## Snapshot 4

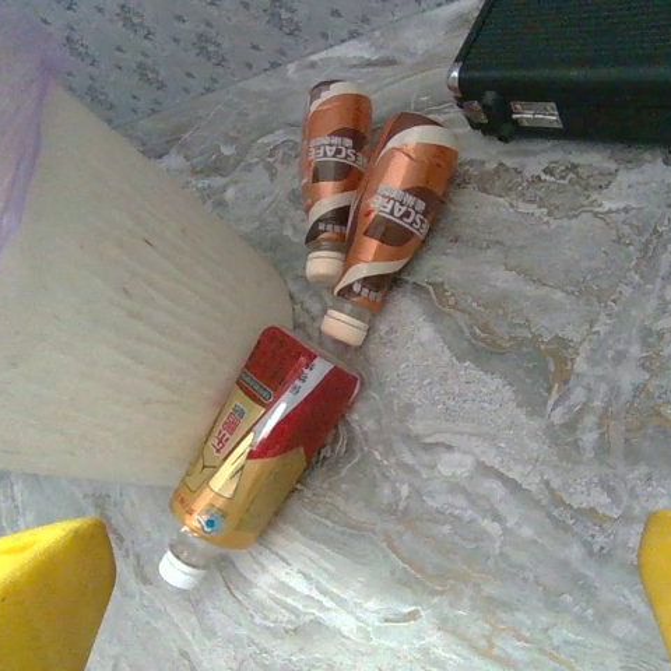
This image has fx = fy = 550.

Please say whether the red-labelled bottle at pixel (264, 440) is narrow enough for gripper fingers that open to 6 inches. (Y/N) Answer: Y.
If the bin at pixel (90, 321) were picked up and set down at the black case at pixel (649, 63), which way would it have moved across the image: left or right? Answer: Right.
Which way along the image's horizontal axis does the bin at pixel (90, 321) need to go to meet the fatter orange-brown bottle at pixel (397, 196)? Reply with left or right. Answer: Right.
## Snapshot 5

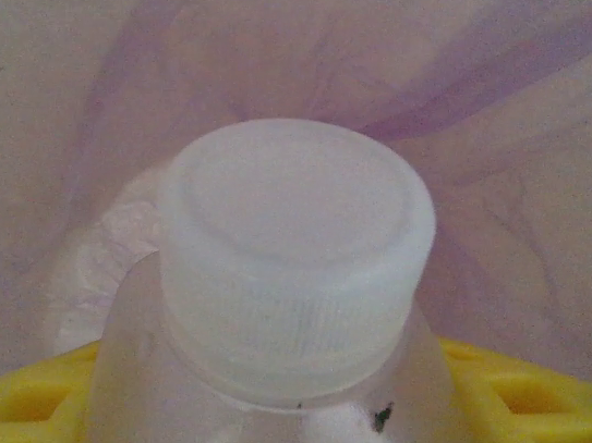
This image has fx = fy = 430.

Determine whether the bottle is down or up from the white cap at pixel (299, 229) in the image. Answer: Down.
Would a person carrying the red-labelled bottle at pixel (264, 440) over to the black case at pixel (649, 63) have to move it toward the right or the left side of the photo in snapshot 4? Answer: Right.
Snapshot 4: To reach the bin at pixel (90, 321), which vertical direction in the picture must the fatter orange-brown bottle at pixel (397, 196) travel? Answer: Down.
